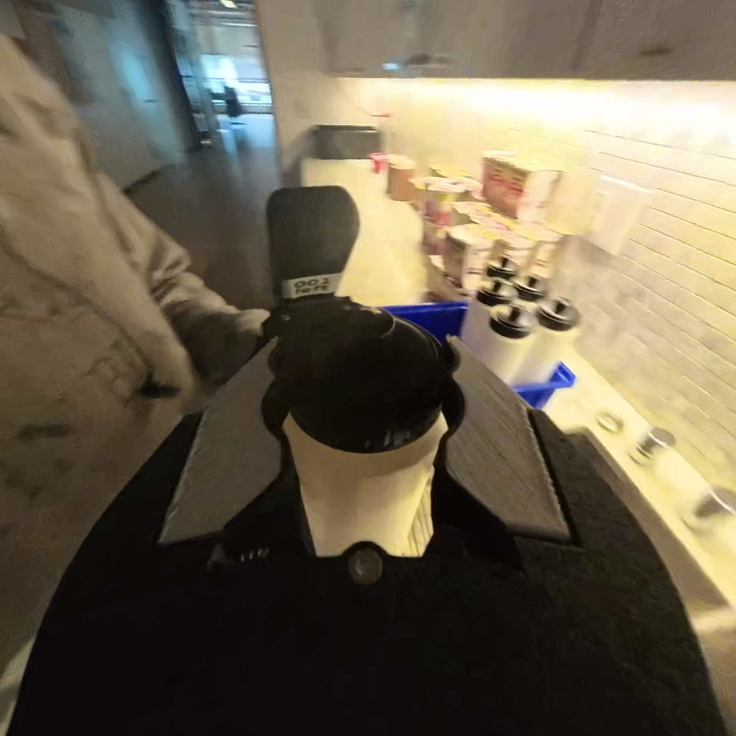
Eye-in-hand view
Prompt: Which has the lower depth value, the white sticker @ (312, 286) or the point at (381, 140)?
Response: white sticker @ (312, 286)

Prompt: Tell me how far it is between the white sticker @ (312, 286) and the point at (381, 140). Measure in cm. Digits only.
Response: 271.7

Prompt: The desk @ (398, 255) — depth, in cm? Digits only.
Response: 111.8

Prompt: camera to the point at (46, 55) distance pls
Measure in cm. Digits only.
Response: 331.0

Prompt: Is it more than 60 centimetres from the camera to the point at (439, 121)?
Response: yes

